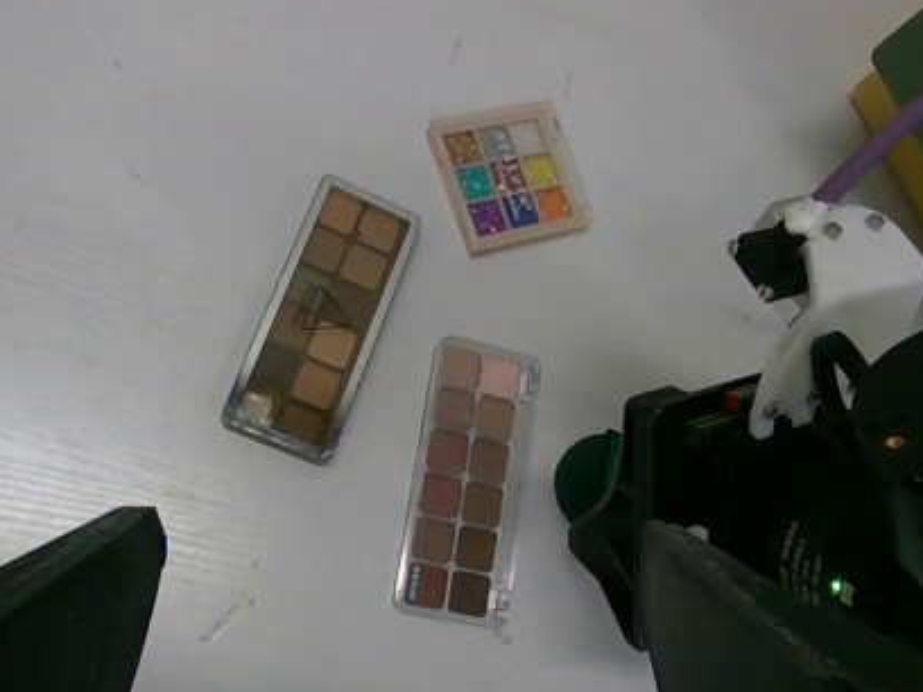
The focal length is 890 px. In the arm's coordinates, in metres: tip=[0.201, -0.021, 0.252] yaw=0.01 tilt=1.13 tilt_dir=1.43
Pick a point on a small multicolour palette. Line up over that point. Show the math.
Small multicolour palette: pixel (512, 184)
Going straight down, the gripper lands at: (239, 598)
Gap right in the image ≈ 0.124 m
Gap up in the image ≈ 0.211 m
Image right, in the arm's axes = (cos(yaw), sin(yaw)) = (cos(0.01), sin(0.01)) = (1.000, 0.010)
Image up, in the arm's axes = (-sin(yaw), cos(yaw)) = (-0.010, 1.000)
Move = gap right · image right + gap up · image up = 0.124 · (1.000, 0.010) + 0.211 · (-0.010, 1.000) = (0.122, 0.212) m
Target = tip + move = (0.201, -0.021) + (0.122, 0.212) = (0.323, 0.191) m
Length of the move = √(0.122² + 0.212²) = 0.245 m
Lined up already (within 0.02 m)? 0.245 ≥ 0.02, so no
